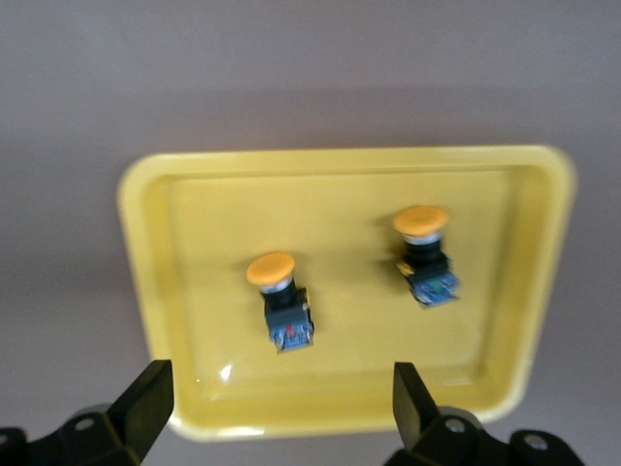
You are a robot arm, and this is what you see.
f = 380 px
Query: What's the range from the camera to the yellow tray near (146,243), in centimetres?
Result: 28.6cm from the camera.
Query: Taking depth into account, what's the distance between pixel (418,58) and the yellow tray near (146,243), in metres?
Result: Approximately 0.247m.
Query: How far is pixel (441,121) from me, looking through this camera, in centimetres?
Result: About 29.3cm from the camera.
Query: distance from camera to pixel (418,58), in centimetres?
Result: Depth: 27.6cm.
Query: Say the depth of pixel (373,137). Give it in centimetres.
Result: Estimated at 29.4cm.
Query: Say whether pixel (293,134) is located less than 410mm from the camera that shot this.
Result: yes
